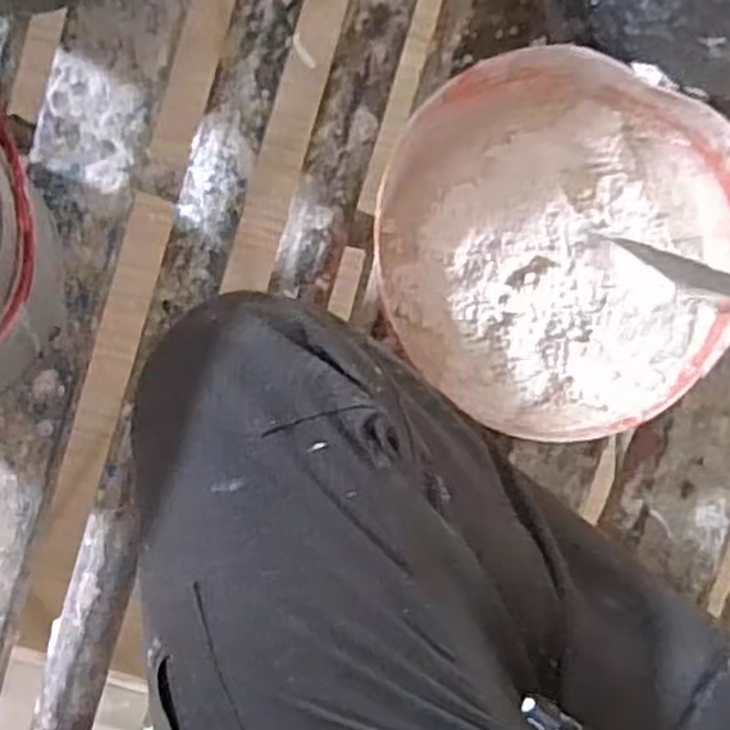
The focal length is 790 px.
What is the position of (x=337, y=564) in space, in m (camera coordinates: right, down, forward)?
(-0.014, 0.092, 0.357)

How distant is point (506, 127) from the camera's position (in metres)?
0.519

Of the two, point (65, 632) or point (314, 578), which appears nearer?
point (314, 578)

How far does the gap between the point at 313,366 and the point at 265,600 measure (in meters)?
0.109

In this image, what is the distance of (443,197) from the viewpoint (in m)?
0.520

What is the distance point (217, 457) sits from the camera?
360 mm

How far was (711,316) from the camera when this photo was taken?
1.723ft

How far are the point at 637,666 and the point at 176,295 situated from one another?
0.352 metres

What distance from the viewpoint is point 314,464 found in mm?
362

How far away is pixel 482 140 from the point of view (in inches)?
20.32

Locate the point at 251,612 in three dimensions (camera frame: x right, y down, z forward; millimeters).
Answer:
(-53, 116, 351)

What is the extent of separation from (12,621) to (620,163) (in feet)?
1.536

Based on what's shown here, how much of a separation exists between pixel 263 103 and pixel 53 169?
0.135 meters

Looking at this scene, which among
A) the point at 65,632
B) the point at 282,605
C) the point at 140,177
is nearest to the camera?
the point at 282,605

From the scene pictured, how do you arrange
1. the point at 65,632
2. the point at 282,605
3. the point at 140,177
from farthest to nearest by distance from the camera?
the point at 140,177, the point at 65,632, the point at 282,605

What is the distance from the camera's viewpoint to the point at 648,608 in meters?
0.478

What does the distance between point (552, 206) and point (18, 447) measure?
1.175ft

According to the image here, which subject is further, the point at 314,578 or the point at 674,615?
the point at 674,615

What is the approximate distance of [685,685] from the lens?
1.576ft

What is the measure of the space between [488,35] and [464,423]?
0.257 metres

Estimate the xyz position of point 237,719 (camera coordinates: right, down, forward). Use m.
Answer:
(-0.060, 0.169, 0.351)

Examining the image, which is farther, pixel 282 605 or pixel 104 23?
pixel 104 23

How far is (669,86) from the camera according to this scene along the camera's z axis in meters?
0.488
